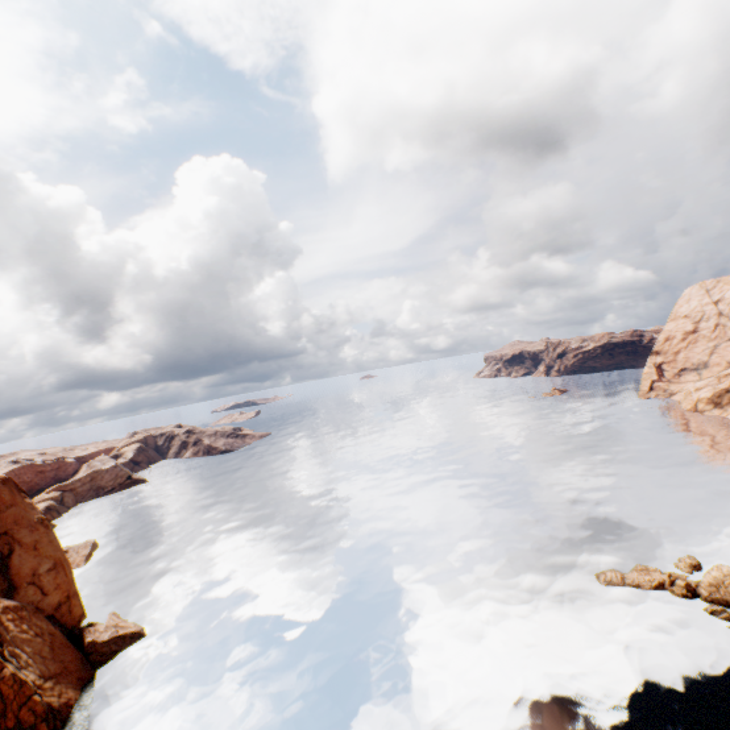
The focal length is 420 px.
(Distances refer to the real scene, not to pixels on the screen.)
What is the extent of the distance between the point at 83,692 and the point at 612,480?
67.4m

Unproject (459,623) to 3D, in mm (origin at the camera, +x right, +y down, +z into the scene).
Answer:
(8375, 23175, 37025)

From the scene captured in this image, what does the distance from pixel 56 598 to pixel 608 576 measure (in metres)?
57.5

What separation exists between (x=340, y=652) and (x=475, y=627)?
38.9ft

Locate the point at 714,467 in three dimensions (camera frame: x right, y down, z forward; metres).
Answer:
(50.22, 14.90, 60.10)

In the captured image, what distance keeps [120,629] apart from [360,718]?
3013 centimetres

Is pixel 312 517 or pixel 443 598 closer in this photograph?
pixel 443 598

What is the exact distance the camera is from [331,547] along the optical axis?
5657 centimetres

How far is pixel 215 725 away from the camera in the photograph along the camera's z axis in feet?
101

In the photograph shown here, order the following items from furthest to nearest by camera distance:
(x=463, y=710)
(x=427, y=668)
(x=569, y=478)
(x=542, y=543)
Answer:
(x=569, y=478) → (x=542, y=543) → (x=427, y=668) → (x=463, y=710)

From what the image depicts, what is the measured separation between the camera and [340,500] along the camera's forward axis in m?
74.7

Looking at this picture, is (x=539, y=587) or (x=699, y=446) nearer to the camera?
(x=539, y=587)

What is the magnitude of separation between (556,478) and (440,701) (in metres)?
45.0

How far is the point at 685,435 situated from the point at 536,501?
3792 centimetres

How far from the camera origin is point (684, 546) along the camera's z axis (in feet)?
139

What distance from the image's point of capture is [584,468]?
225 ft

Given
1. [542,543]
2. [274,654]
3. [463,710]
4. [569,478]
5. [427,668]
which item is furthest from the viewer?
[569,478]

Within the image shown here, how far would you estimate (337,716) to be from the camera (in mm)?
29702

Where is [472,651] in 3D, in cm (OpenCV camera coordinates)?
(865, 2322, 3349)

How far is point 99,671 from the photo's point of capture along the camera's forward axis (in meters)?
39.4

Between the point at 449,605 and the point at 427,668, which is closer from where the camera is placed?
the point at 427,668

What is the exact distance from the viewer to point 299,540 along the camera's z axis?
60.6 meters

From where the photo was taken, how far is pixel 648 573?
38174mm
